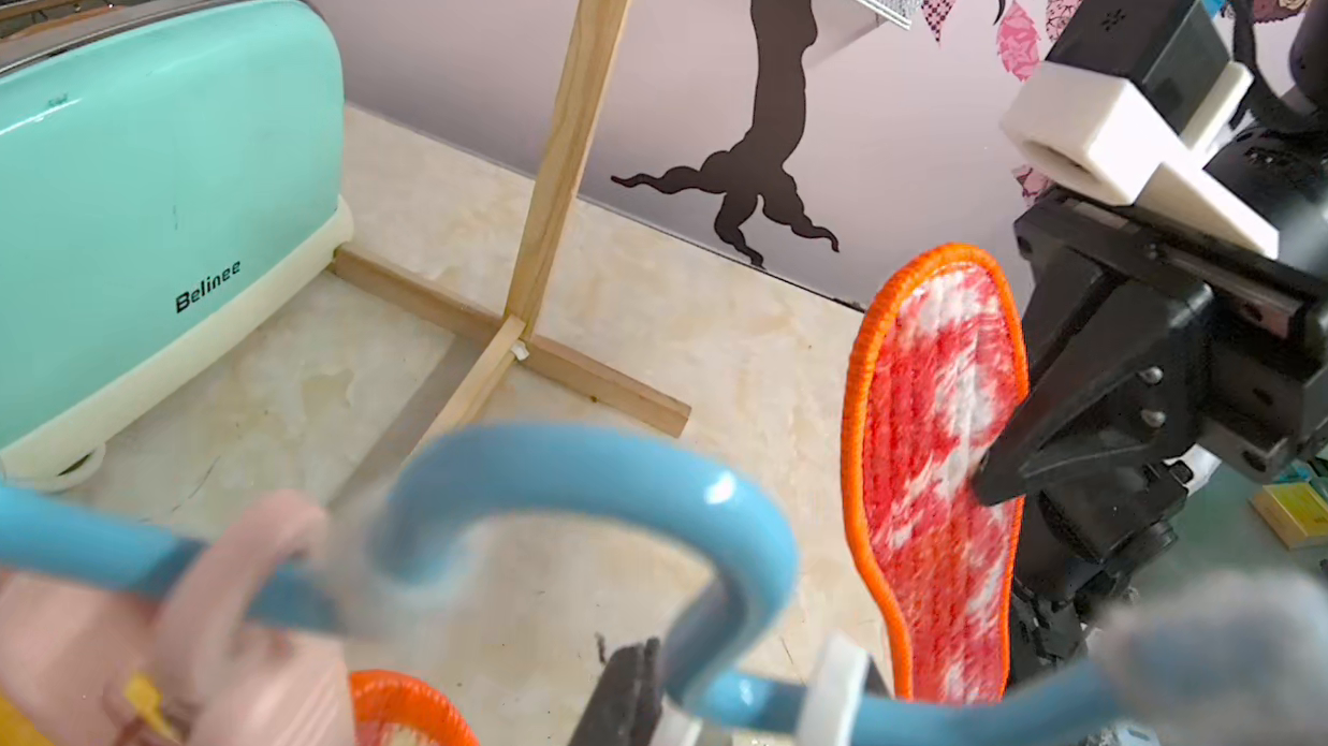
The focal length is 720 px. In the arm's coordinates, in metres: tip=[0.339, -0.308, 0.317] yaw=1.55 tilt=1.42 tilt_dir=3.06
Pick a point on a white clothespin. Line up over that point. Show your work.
White clothespin: pixel (831, 713)
Going straight down, the gripper lands: below the picture
Gap right in the picture ~ 0.005 m
Gap up in the picture ~ -0.010 m, after correcting for the viewing angle (in raw pixels, the point is above the landing spot)
Picture right, in the arm's axes = (cos(yaw), sin(yaw)) = (cos(1.55), sin(1.55)) = (0.021, 1.000)
Picture up, in the arm's axes = (-sin(yaw), cos(yaw)) = (-1.000, 0.021)
Move = gap right * picture right + gap up * picture up = 0.005 * (0.021, 1.000) + (-0.010) * (-1.000, 0.021) = (0.010, 0.005) m
Target = tip + move = (0.339, -0.308) + (0.010, 0.005) = (0.349, -0.303) m
Distance to move = sqrt(0.010**2 + 0.005**2) = 0.011 m
Already lined up (within 0.02 m)? 0.011 < 0.02, so yes
